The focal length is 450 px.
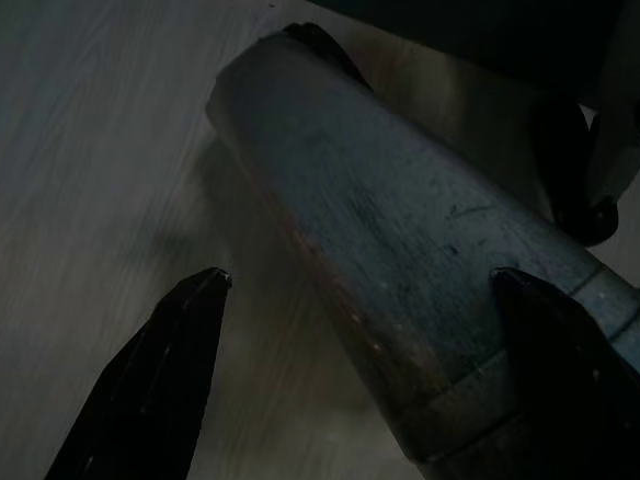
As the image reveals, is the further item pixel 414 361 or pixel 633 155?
pixel 633 155

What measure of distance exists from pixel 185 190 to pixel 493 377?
17.57 inches

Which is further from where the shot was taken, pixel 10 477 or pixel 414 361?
pixel 10 477

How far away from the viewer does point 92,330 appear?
1.556 feet

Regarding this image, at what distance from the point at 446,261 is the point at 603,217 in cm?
45.0

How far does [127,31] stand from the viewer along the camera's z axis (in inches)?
20.07

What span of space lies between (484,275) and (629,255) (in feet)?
1.543

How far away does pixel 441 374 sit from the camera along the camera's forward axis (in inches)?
4.24

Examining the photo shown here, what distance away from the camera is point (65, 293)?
47.7cm

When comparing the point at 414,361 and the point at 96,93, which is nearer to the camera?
the point at 414,361

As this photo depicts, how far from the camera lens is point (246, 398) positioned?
1.568 feet

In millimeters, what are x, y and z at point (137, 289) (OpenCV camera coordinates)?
(-196, 54, 483)

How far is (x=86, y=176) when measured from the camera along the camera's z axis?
1.612 ft

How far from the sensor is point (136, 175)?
0.496 metres

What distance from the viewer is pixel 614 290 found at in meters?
0.112

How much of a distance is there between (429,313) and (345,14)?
52.0 centimetres

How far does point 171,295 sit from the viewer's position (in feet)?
0.305

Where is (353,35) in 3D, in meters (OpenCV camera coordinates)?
(0.040, -0.245, 0.532)

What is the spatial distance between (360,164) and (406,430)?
0.078 meters

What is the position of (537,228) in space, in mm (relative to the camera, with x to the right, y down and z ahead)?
(60, -3, 122)
